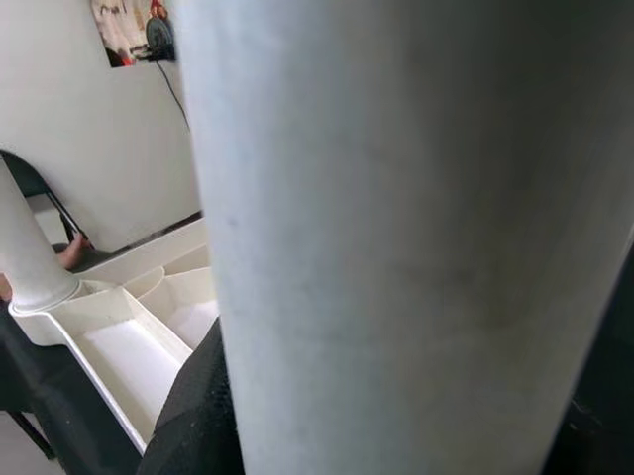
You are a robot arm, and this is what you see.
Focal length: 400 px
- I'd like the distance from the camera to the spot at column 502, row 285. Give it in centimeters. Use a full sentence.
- Seen from the camera, the spot at column 502, row 285 lies at a depth of 4.7 centimeters.
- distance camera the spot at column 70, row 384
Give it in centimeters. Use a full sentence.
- The distance from the camera to the spot at column 70, row 384 is 29.5 centimeters.
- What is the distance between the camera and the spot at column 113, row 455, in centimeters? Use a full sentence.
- The spot at column 113, row 455 lies at roughly 24.4 centimeters from the camera.
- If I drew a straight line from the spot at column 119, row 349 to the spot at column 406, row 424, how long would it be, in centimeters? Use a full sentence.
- The segment joining the spot at column 119, row 349 and the spot at column 406, row 424 has a length of 29.4 centimeters.
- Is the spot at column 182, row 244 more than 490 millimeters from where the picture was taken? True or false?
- false
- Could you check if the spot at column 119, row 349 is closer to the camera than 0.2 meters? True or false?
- false
